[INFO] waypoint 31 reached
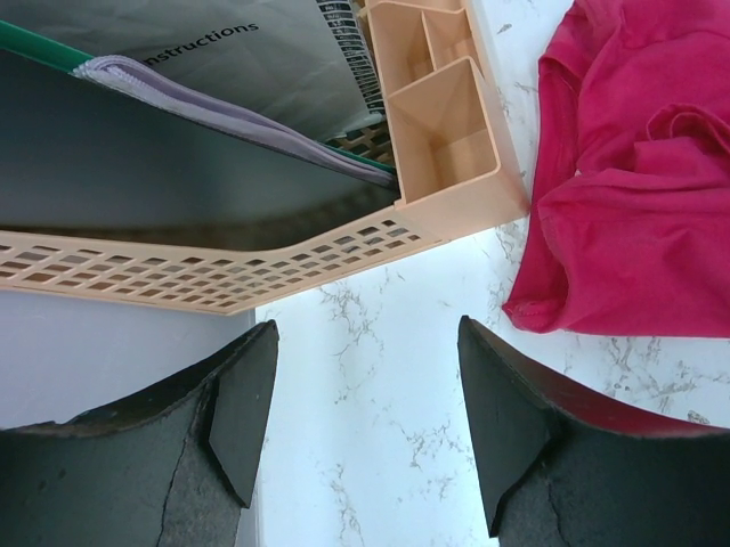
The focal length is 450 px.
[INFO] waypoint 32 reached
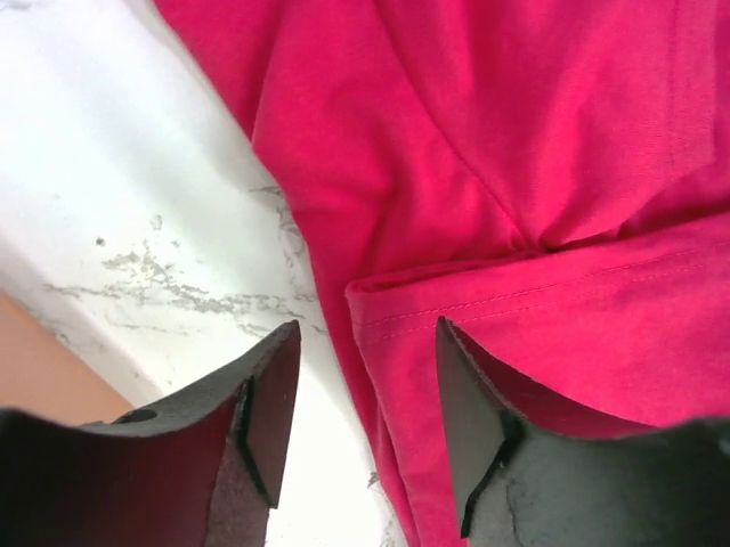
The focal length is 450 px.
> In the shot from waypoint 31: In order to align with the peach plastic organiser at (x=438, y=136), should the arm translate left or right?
right
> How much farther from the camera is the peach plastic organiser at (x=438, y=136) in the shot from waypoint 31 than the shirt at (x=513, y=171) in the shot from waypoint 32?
18.9 cm
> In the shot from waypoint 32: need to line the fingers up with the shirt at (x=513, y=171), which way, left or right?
right
